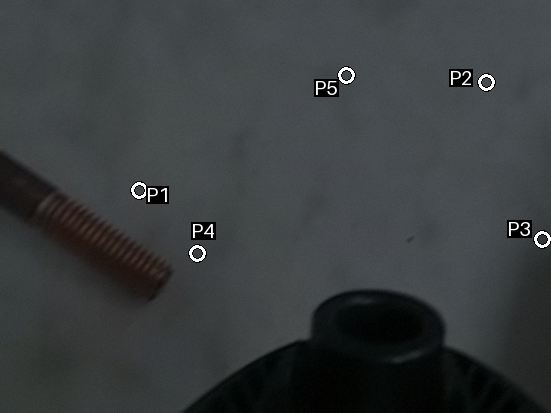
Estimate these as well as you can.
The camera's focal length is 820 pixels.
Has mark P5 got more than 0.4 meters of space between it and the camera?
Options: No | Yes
No
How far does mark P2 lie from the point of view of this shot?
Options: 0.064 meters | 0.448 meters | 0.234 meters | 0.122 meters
0.234 meters
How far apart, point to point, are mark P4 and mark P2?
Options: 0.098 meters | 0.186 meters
0.098 meters
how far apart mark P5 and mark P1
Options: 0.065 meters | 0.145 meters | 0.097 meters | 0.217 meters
0.065 meters
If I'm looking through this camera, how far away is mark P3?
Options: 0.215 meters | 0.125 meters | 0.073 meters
0.215 meters
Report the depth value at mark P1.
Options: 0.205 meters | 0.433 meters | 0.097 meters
0.205 meters
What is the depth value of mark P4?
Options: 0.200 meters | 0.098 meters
0.200 meters
